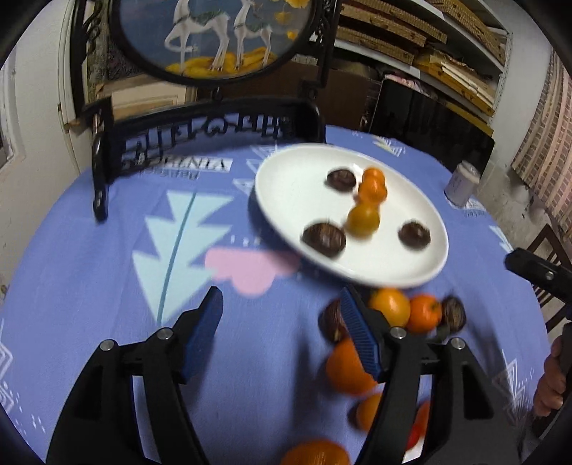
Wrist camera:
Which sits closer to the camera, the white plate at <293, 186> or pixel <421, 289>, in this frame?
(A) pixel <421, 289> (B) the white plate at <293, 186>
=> A
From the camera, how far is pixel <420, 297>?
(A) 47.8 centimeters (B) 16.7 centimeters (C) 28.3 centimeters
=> B
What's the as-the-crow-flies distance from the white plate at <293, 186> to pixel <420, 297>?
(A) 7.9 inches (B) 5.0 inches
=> A
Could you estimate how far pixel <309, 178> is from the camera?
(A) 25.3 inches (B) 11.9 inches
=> B
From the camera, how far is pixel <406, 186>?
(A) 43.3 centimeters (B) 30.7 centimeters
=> B
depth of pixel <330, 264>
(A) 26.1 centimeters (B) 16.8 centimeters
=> B
